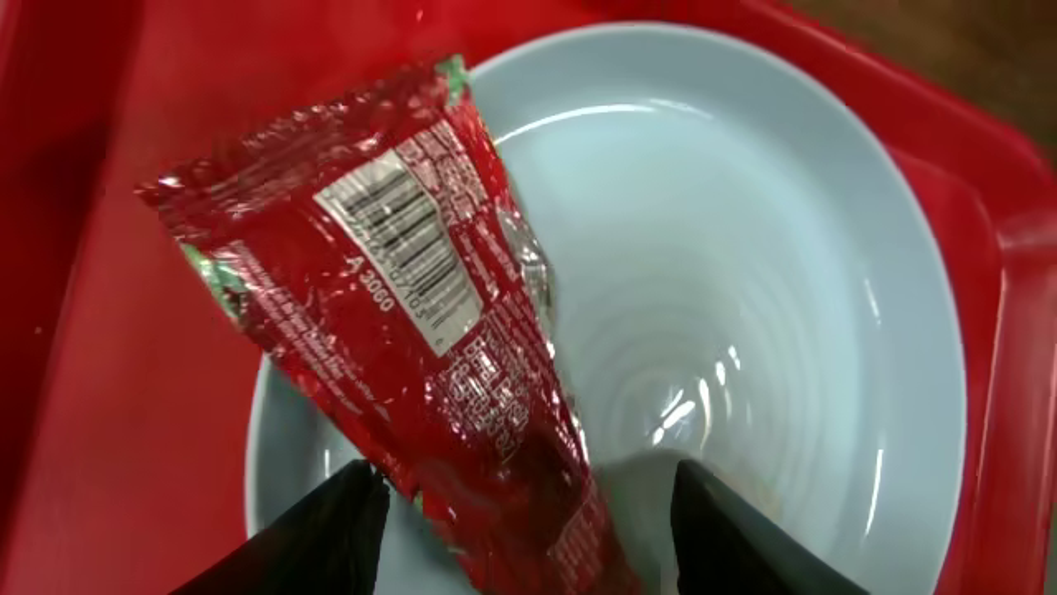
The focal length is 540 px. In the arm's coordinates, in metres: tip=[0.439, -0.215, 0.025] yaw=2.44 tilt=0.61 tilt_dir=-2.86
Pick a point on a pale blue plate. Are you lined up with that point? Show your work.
Pale blue plate: at (777, 283)
Spot straight below the gripper: (476, 450)
Offset right in the picture ≈ 0.088 m
Offset up in the picture ≈ 0.042 m
Picture right, in the arm's axes = (cos(yaw), sin(yaw)) = (cos(2.44), sin(2.44)) = (-0.764, 0.645)
Picture up, in the arm's axes = (-sin(yaw), cos(yaw)) = (-0.645, -0.764)
Move = offset right × picture right + offset up × picture up = 0.088 × (-0.764, 0.645) + 0.042 × (-0.645, -0.764) = (-0.094, 0.025) m
Goal = tip + move = (0.439, -0.215) + (-0.094, 0.025) = (0.345, -0.190) m
Distance to move = √((-0.094)² + 0.025²) = 0.097 m
Lined up (within 0.02 m)? 0.097 ≥ 0.02, so no
